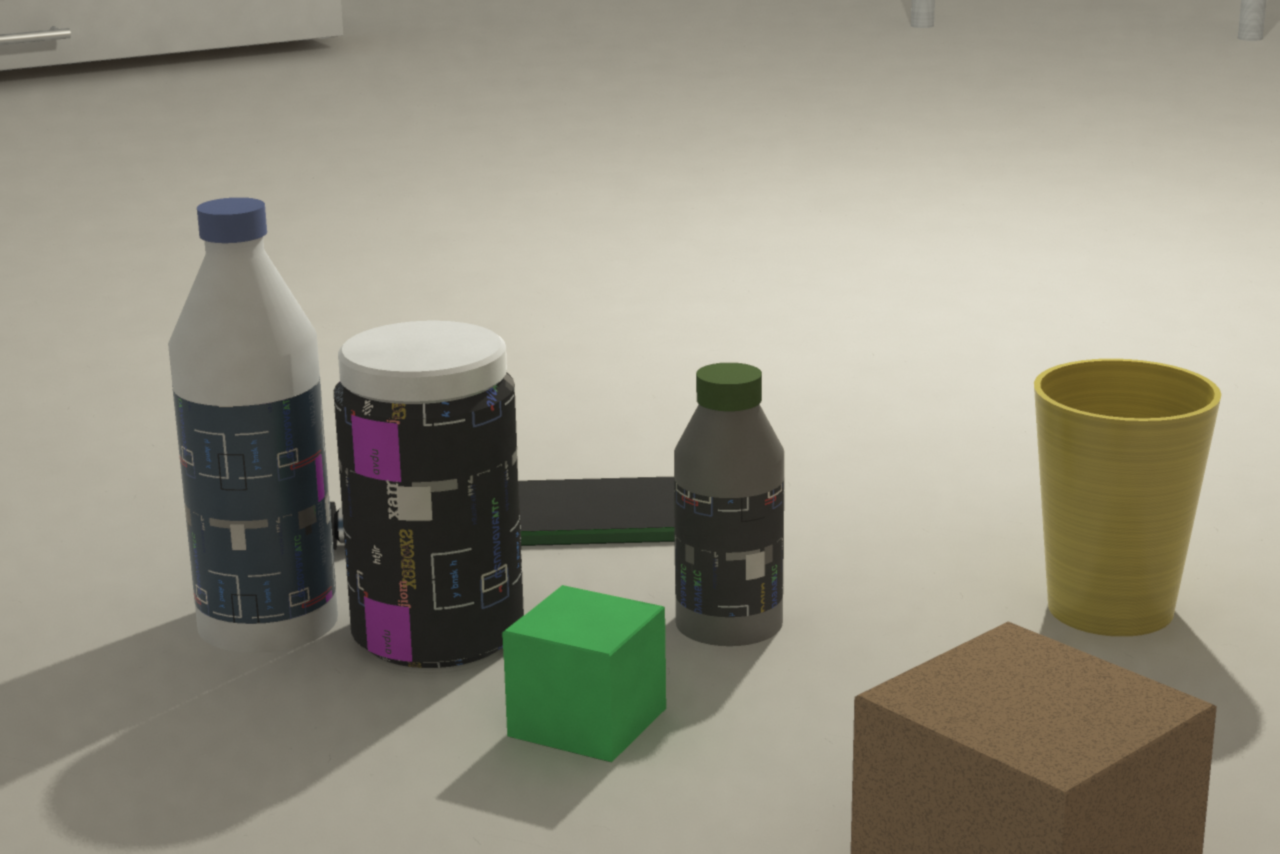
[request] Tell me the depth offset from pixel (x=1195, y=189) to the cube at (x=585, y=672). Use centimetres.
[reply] -87.7
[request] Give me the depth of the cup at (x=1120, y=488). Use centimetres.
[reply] 92.0
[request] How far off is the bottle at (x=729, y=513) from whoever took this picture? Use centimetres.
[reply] 92.9
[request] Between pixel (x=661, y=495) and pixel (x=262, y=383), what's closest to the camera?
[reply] pixel (x=262, y=383)
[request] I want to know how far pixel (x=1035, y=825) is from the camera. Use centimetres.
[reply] 68.3
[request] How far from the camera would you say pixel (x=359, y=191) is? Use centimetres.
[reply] 176.0
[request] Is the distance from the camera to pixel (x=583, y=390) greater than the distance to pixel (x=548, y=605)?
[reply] yes
